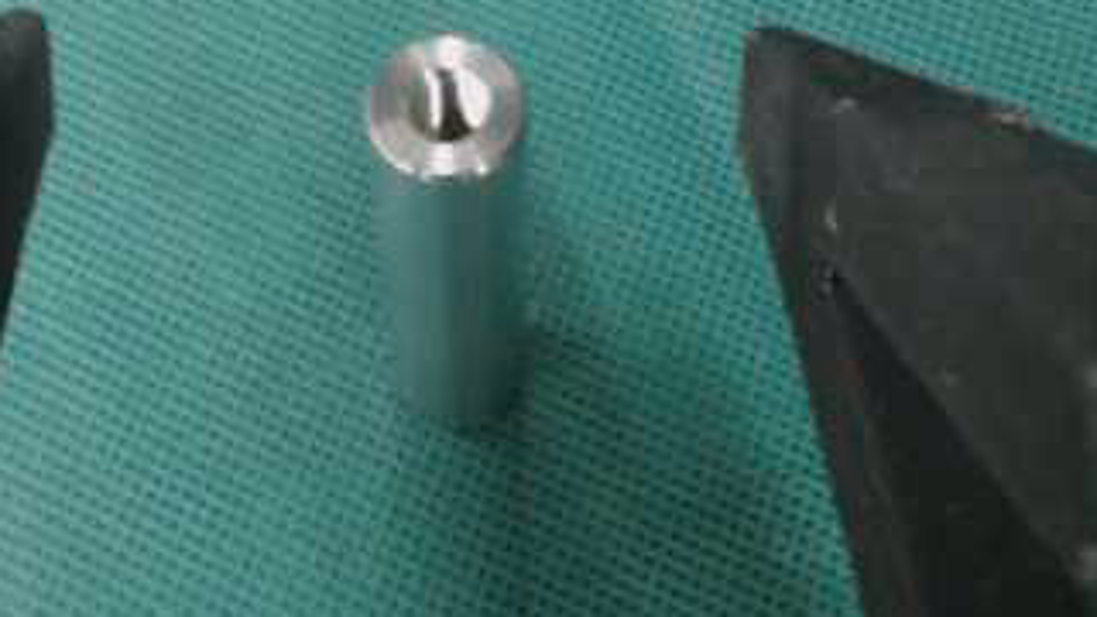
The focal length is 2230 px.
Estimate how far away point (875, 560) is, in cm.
13.6
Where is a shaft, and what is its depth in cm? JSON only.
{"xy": [450, 234], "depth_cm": 16.4}
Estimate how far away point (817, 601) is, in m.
0.187
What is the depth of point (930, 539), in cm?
12.7
